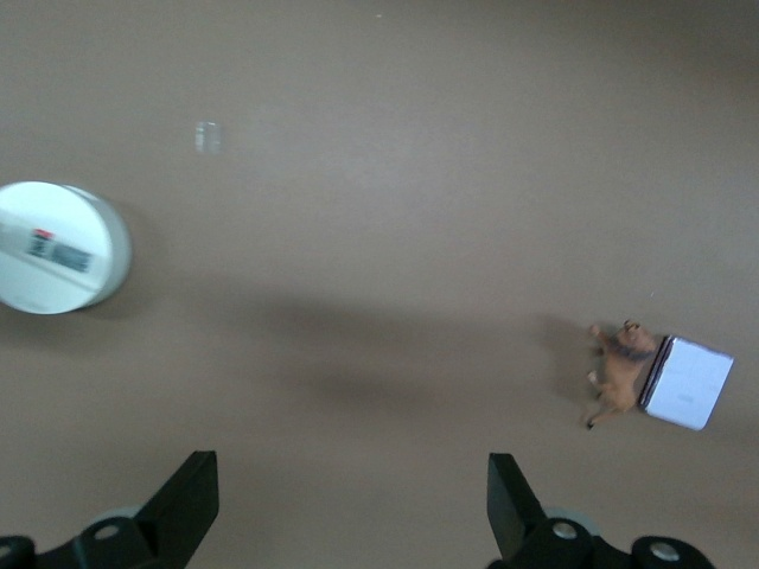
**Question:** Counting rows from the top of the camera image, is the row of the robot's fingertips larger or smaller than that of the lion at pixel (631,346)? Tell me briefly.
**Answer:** The row number is larger for the robot's fingertips.

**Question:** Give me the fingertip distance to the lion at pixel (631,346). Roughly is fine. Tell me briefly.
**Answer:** My estimate: 345 mm.

